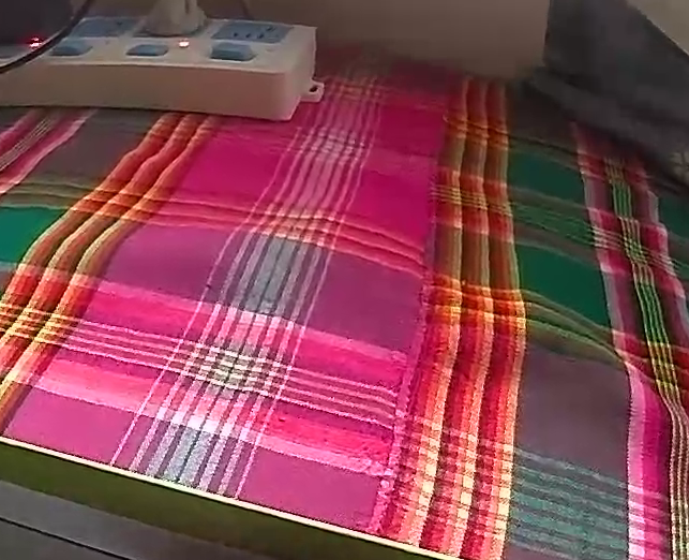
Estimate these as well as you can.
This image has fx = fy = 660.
- Give me the depth of the spot at (118,530). In m, please. Reply in plain English.
- The spot at (118,530) lies at roughly 0.114 metres from the camera.
- depth from camera for the spot at (256,431)
In m, please. Reply in plain English.
- The scene depth at the spot at (256,431) is 0.162 metres.
- I'd like the distance from the camera to the spot at (259,242). In m, please. Reply in plain English.
- The distance from the camera to the spot at (259,242) is 0.219 metres.
